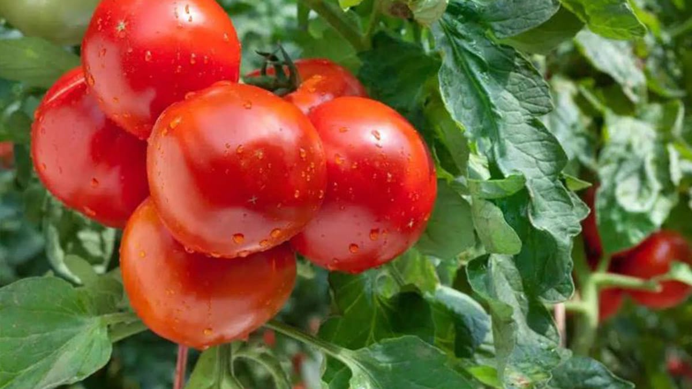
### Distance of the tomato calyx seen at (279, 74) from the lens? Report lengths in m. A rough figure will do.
0.63 m or so.

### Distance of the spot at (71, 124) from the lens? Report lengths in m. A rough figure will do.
0.61 m or so.

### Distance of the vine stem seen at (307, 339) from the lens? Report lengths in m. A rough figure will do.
0.63 m or so.

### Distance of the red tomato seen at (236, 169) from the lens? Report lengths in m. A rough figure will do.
0.55 m or so.

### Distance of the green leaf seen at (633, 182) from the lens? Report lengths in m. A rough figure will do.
0.94 m or so.

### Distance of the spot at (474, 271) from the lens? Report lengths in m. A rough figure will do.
0.61 m or so.

